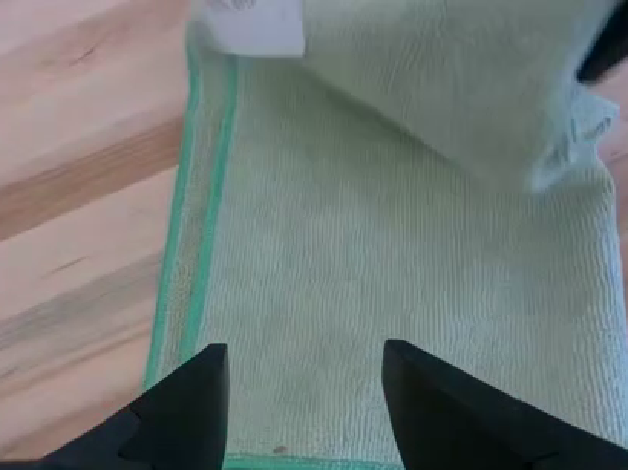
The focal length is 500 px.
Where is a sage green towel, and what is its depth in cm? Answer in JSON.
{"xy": [406, 288], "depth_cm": 22.8}
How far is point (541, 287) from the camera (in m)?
0.222
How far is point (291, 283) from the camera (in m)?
0.235
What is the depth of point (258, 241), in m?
0.245
